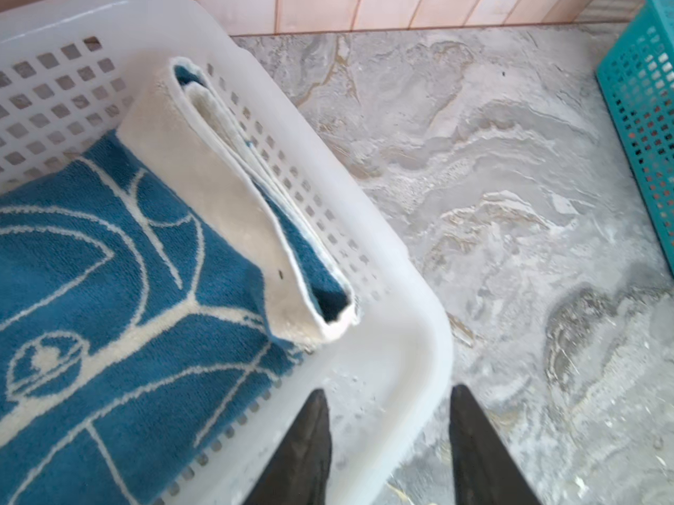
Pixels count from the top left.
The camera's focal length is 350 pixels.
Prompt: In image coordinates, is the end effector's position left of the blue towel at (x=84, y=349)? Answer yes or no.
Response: no

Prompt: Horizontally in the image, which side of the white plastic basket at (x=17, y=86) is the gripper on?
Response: right

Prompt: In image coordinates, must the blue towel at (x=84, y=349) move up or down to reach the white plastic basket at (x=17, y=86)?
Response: up

